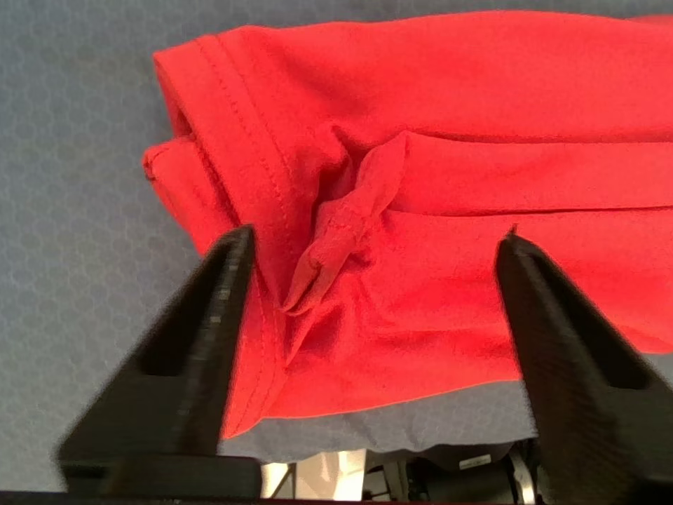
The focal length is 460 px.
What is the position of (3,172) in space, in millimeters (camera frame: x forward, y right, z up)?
(169, -124, 30)

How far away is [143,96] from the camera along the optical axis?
17.3 centimetres

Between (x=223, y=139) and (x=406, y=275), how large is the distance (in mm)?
85

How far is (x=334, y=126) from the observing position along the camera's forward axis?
173 mm

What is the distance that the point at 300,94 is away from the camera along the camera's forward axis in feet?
0.548

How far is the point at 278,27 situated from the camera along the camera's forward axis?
0.177 metres

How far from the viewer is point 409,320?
0.182 metres

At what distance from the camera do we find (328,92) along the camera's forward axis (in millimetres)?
169

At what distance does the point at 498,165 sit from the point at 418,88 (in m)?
0.043

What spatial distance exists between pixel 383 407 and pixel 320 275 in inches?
4.06

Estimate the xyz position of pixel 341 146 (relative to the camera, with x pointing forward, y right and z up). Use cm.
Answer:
(17.3, 0.2, 4.0)

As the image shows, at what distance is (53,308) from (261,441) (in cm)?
11.4

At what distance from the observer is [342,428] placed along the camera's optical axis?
0.761ft

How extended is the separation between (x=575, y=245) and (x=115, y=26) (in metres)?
0.200

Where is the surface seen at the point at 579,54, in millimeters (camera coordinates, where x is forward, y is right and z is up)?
(180, 97, 79)

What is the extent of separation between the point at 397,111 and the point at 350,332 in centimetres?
8.9

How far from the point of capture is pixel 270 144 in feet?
0.516

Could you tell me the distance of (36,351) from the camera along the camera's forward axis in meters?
0.183
